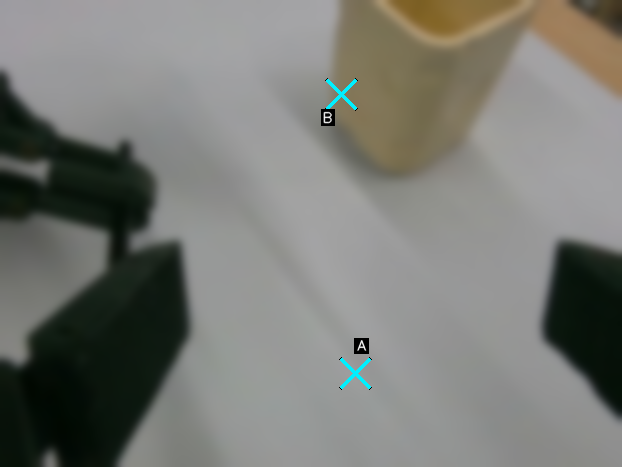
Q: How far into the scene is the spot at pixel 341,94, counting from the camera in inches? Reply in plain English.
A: The spot at pixel 341,94 sits about 10.6 inches away.
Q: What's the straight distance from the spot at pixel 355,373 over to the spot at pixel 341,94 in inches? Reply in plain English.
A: Just about 6.7 inches.
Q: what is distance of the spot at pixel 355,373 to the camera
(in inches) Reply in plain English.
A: Looks like 8.9 inches.
